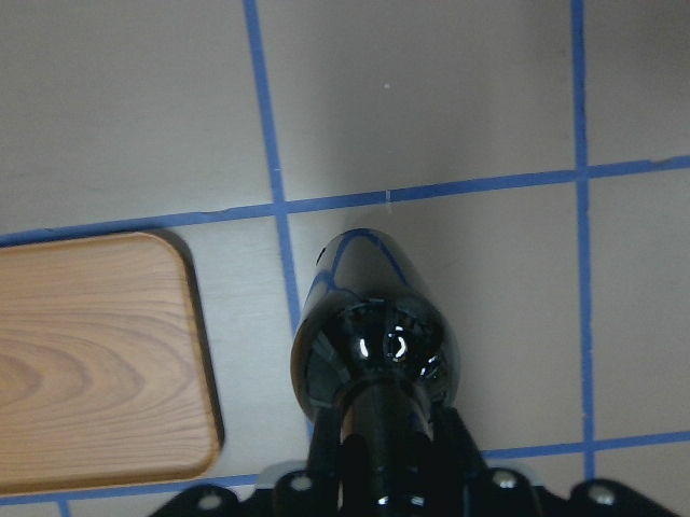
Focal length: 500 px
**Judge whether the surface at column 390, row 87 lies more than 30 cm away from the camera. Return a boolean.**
true

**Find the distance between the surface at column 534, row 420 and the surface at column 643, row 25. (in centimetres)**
33.0

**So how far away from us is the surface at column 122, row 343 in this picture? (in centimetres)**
42.6

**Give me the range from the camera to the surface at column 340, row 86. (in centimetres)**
38.4

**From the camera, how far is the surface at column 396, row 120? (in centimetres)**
38.9

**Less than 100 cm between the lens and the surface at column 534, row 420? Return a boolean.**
true

